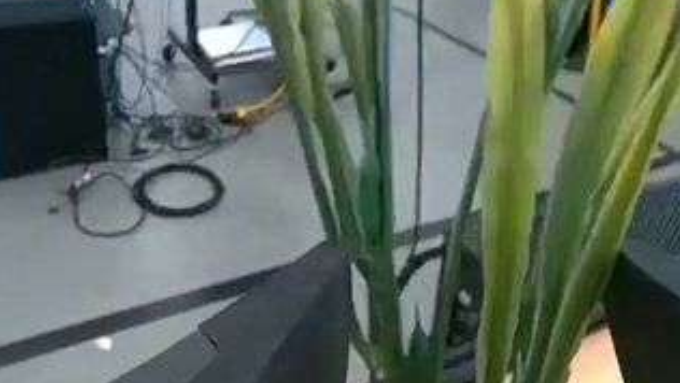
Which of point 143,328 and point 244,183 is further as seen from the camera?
point 244,183

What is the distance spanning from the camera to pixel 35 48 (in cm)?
214.0

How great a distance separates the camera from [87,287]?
6.124 ft

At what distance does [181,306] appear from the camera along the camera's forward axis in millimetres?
1822

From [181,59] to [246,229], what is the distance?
126.1 cm

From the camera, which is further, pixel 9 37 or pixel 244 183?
pixel 244 183

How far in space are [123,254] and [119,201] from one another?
29.1 centimetres

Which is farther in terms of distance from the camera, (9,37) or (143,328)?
(9,37)

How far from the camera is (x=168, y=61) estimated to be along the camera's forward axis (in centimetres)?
309.1

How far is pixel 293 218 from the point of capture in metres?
2.19

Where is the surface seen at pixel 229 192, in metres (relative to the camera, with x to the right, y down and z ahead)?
(-0.349, 0.001, 2.296)

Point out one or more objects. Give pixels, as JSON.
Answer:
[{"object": "green stems", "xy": [511, 199]}]

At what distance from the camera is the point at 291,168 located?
2.46m

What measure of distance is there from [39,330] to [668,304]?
1.83 meters

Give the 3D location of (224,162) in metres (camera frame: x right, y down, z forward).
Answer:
(-0.390, -0.103, 2.464)

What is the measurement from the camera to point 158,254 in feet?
6.55

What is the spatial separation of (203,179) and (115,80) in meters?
0.48

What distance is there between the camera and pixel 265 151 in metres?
2.56
